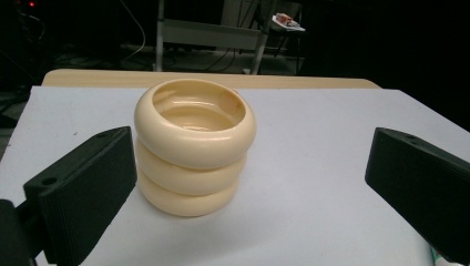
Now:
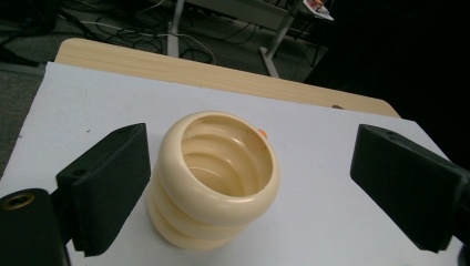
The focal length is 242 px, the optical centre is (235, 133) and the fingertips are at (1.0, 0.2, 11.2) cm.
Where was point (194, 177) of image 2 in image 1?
[169, 124]
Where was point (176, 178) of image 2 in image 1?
[153, 129]
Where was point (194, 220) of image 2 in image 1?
[181, 167]
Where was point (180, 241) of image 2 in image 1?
[174, 205]
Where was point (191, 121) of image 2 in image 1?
[160, 86]
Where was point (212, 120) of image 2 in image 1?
[184, 90]
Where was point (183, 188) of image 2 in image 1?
[162, 138]
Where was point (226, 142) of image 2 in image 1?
[203, 111]
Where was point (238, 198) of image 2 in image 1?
[215, 135]
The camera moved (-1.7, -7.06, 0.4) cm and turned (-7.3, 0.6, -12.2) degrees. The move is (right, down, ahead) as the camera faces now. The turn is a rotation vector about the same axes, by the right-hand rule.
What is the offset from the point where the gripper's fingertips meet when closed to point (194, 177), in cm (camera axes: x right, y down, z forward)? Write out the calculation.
In image 1: (169, 124)
Lens distortion: small
Corrected for the turn = (169, 124) rotated by (7.3, -0.6, 12.2) degrees = (172, 79)
Shift in y = 79 - 177 = -98 px
Pixels from centre = 79 - 133 = -54 px
Depth = (focal length * move down - pixels from centre * move ahead) / shift = (242 * (-7.06) - (-54) * 0.4) / (-98) = (-1708.52 - (-21.6)) / (-98) = -1686.92 / (-98) = 17.2 cm
Right of the camera = (x - centre x) * depth / focal length = (194 - 235) * 17.2 / 242 = -2.9 cm
Down from the camera = (y - centre y) * depth / focal length = (177 - 133) * 17.2 / 242 = 3.1 cm
From the fingertips = (right, down, depth) - fingertips = (-2.9, 3.1, 17.2) - (1.0, 0.2, 11.2) = (-3.9, 2.9, 6.0) cm
Would closing now pinch that exact spot? no
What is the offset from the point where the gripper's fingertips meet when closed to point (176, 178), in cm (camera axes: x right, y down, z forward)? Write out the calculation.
In image 1: (153, 129)
Lens distortion: small
Corrected for the turn = (153, 129) rotated by (7.3, -0.6, 12.2) degrees = (155, 80)
Shift in y = 80 - 178 = -98 px
Pixels from centre = 80 - 133 = -53 px
Depth = (focal length * move down - pixels from centre * move ahead) / shift = (242 * (-7.06) - (-53) * 0.4) / (-98) = (-1708.52 - (-21.2)) / (-98) = -1687.32 / (-98) = 17.2 cm
Right of the camera = (x - centre x) * depth / focal length = (176 - 235) * 17.2 / 242 = -4.2 cm
Down from the camera = (y - centre y) * depth / focal length = (178 - 133) * 17.2 / 242 = 3.2 cm
From the fingertips = (right, down, depth) - fingertips = (-4.2, 3.2, 17.2) - (1.0, 0.2, 11.2) = (-5.2, 3.0, 6.0) cm
Would closing now pinch that exact spot? no
